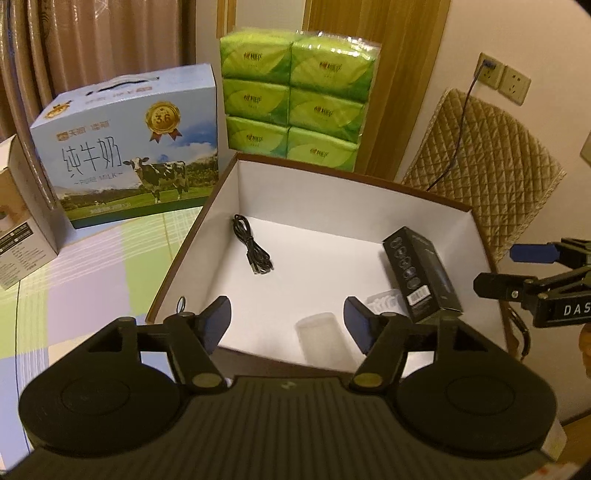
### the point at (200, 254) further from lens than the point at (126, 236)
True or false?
False.

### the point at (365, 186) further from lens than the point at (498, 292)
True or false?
True.

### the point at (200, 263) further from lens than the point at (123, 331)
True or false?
True.

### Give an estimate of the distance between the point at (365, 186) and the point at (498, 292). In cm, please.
22.5

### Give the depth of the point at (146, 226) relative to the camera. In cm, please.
39.5

